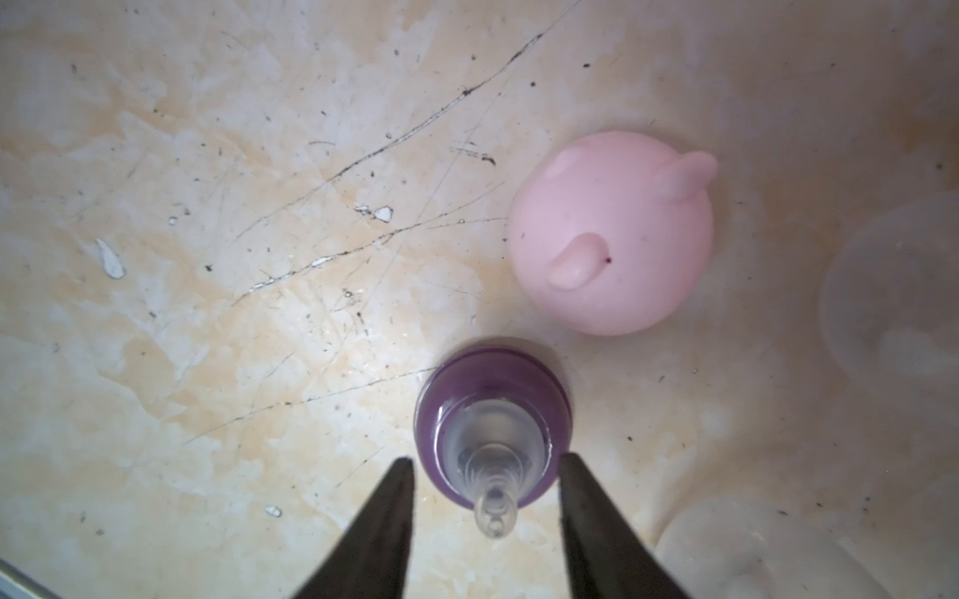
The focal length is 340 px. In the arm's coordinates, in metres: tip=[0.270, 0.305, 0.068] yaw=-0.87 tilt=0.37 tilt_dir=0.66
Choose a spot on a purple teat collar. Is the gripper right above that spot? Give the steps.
Purple teat collar: pixel (446, 395)
Where the gripper would land: (483, 401)
Gap right in the picture ≈ -0.015 m
Gap up in the picture ≈ 0.012 m
Picture right, in the arm's axes = (cos(yaw), sin(yaw)) = (cos(-0.87), sin(-0.87)) = (0.645, -0.764)
Picture up, in the arm's axes = (-sin(yaw), cos(yaw)) = (0.764, 0.645)
Move = gap right × picture right + gap up × picture up = -0.015 × (0.645, -0.764) + 0.012 × (0.764, 0.645) = (-0.001, 0.019) m
Goal = tip + move = (0.270, 0.305) + (-0.001, 0.019) = (0.269, 0.324) m
Length of the move = √((-0.001)² + 0.019²) = 0.019 m
Lined up (within 0.02 m)? 0.019 < 0.02, so yes
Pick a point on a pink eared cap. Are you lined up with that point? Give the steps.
Pink eared cap: pixel (612, 233)
Where the gripper would land: (483, 401)
Gap right in the picture ≈ 0.035 m
Gap up in the picture ≈ 0.067 m
Picture right, in the arm's axes = (cos(yaw), sin(yaw)) = (cos(-0.87), sin(-0.87)) = (0.645, -0.764)
Picture up, in the arm's axes = (-sin(yaw), cos(yaw)) = (0.764, 0.645)
Move = gap right × picture right + gap up × picture up = 0.035 × (0.645, -0.764) + 0.067 × (0.764, 0.645) = (0.074, 0.016) m
Goal = tip + move = (0.270, 0.305) + (0.074, 0.016) = (0.344, 0.321) m
Length of the move = √(0.074² + 0.016²) = 0.076 m
Lined up (within 0.02 m)? 0.076 ≥ 0.02, so no
